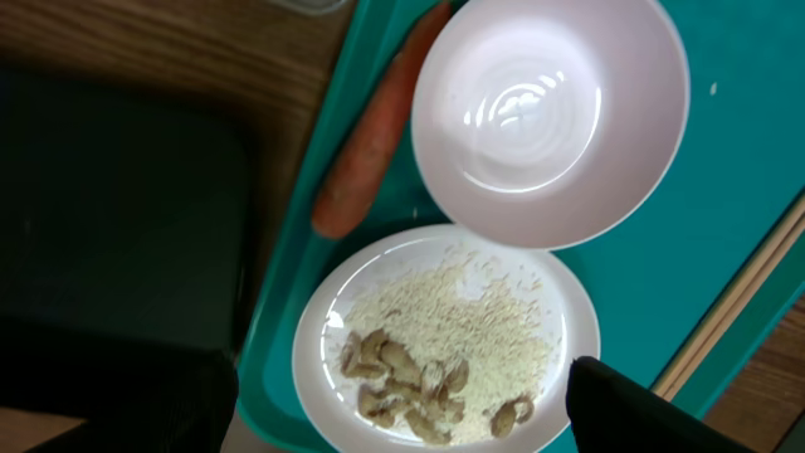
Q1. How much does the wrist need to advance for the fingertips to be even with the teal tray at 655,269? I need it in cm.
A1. 14.5 cm.

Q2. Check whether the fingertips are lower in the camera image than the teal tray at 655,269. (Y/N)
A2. Y.

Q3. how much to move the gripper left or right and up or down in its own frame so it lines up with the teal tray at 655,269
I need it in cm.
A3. Right: 15.7 cm; down: 6.3 cm.

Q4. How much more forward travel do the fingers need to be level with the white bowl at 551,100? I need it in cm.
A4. 15.3 cm.

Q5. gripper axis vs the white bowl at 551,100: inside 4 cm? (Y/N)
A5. N.

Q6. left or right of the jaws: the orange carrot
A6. Left.

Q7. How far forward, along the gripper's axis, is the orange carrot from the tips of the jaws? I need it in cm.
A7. 12.0 cm.

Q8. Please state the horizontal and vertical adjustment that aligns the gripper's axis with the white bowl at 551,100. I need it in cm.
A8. Right: 7.9 cm; up: 3.8 cm.

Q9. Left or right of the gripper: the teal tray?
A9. Right.

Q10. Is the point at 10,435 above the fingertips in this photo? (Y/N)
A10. N.

